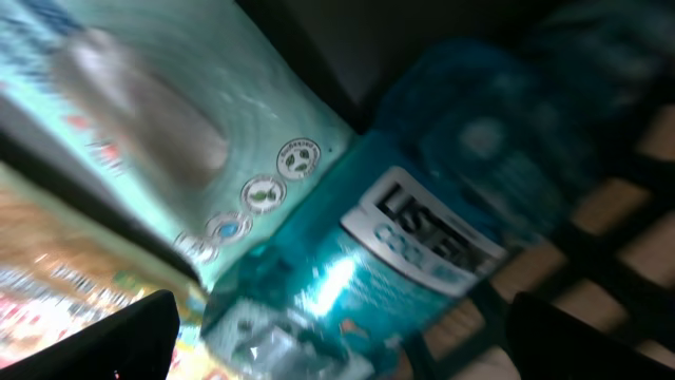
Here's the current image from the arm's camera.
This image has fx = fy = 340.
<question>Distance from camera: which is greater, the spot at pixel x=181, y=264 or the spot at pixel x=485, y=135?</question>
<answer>The spot at pixel x=181, y=264.</answer>
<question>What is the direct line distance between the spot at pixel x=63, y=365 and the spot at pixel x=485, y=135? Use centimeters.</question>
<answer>11.6 centimeters.</answer>
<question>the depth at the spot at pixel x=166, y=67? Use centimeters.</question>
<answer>10.6 centimeters.</answer>
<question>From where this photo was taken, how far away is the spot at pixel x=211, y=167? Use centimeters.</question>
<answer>12.1 centimeters.</answer>
